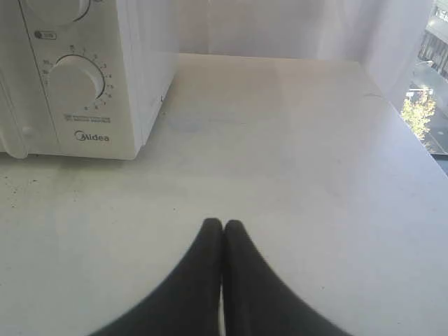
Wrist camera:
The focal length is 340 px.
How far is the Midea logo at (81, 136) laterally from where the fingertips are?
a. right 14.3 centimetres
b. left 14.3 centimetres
b
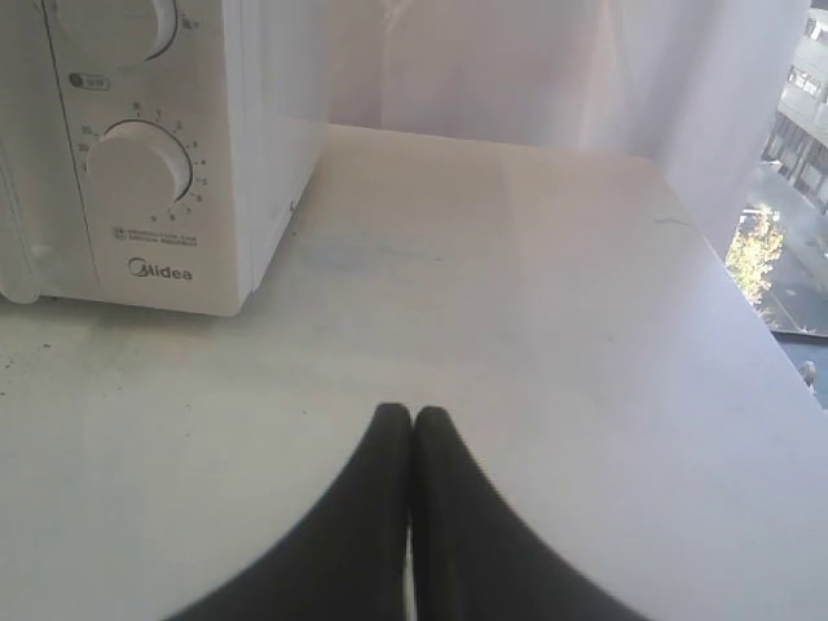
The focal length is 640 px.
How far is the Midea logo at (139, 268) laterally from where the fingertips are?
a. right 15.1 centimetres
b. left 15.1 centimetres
b
